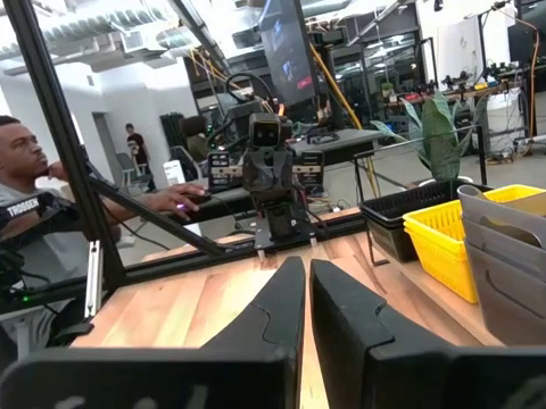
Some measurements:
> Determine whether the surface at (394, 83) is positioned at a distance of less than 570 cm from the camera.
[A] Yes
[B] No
A
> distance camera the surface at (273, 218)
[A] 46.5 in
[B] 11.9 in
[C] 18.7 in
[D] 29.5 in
D
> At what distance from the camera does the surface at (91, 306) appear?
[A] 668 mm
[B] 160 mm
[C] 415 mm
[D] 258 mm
A
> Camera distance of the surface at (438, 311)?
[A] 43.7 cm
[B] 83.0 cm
A
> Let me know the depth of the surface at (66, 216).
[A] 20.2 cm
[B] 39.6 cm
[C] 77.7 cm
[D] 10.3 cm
C
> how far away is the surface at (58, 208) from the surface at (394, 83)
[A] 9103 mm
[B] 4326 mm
B
